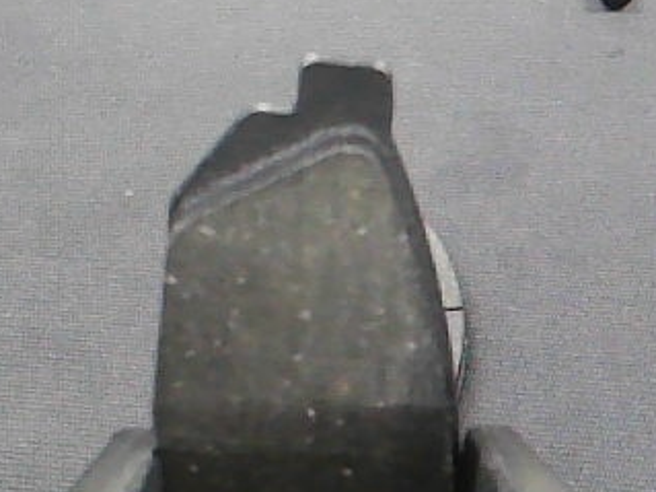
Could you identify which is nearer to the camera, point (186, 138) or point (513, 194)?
point (513, 194)

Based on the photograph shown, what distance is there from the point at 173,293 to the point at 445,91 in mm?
407

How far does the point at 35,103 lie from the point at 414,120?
0.197 metres

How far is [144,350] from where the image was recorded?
0.416 meters

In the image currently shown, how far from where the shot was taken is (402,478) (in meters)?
0.114

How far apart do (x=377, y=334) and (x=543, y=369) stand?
0.292m

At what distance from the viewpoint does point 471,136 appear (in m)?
0.484

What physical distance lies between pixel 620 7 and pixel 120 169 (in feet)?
0.898

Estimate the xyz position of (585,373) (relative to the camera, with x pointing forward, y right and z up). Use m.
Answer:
(0.392, 0.099, -0.049)

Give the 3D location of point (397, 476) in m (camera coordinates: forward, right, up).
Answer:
(0.114, 0.008, -0.026)

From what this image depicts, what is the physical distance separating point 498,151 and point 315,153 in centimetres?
36.1

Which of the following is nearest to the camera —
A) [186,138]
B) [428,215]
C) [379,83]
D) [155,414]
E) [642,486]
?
[155,414]

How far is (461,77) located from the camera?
0.515 metres

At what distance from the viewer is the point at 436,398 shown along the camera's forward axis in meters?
0.114

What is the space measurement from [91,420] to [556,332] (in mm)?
186

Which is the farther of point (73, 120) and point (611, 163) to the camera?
point (73, 120)

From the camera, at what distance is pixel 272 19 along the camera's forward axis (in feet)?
1.846

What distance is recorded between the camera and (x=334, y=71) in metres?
0.144

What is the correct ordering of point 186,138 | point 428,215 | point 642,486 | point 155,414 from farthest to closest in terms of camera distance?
point 186,138
point 428,215
point 642,486
point 155,414

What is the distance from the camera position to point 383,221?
121 mm

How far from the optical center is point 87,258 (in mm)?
454

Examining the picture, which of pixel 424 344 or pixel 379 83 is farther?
pixel 379 83

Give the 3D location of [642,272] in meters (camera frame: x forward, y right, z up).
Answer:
(0.422, 0.129, -0.011)
